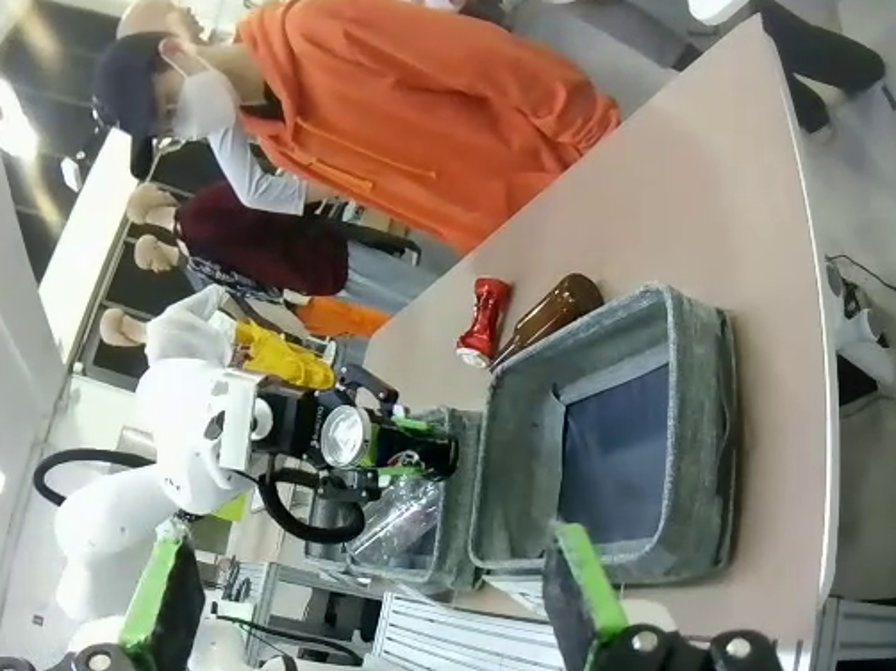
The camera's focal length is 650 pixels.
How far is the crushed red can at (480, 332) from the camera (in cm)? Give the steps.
Real size ≈ 12.9 cm
Edge pixels: (471, 365), (496, 279)
Apparent size = √((496 - 471)² + (365 - 279)²) = 90 px
Depth = focal length · real size / apparent size = 650 · 12.9 / 90 = 93.2 cm
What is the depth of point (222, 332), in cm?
285.9
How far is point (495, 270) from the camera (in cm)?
100.8
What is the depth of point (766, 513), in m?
0.404
